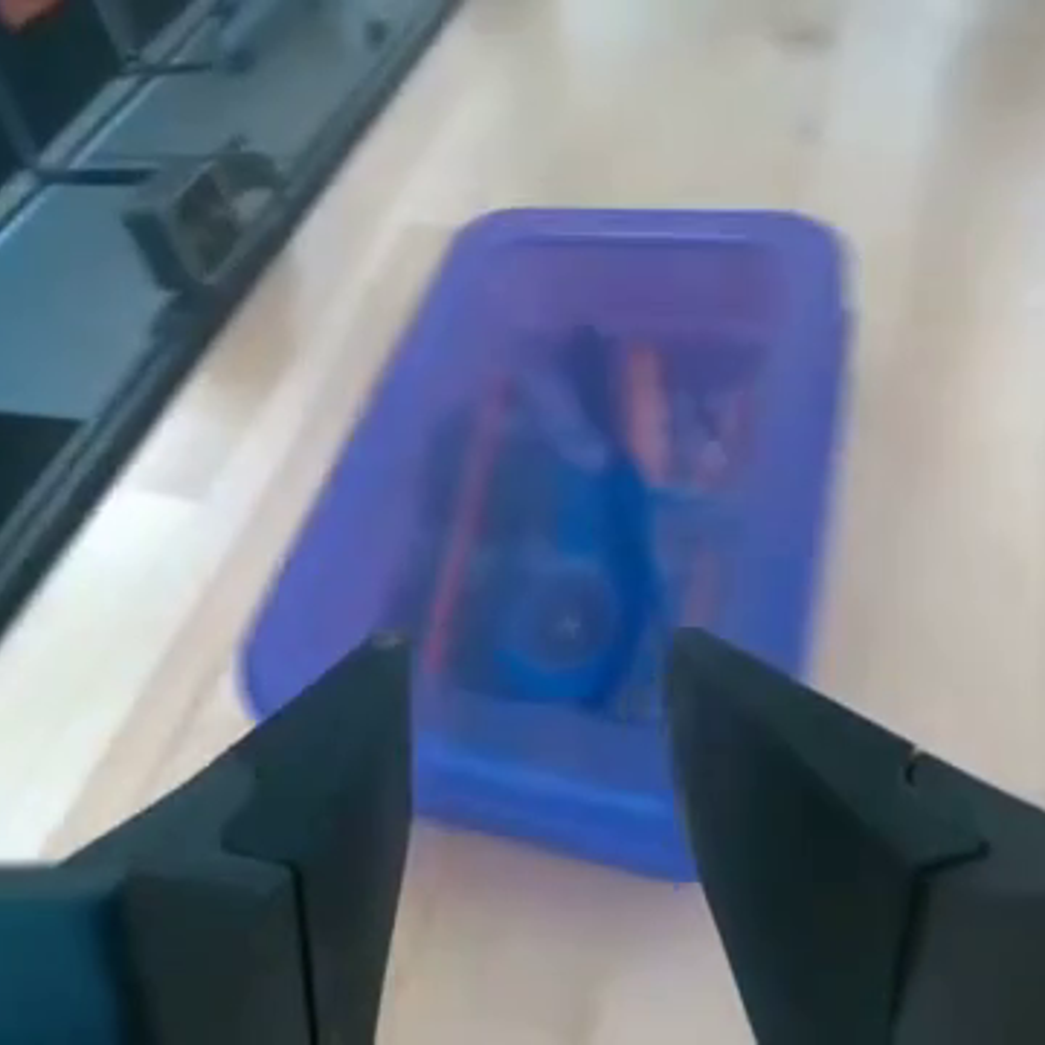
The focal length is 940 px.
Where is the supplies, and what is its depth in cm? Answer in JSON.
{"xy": [657, 422], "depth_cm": 32.1}
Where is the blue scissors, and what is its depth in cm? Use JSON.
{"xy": [564, 582], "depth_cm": 28.9}
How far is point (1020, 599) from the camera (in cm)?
26.1
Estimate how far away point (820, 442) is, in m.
0.249
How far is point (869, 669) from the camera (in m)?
0.258
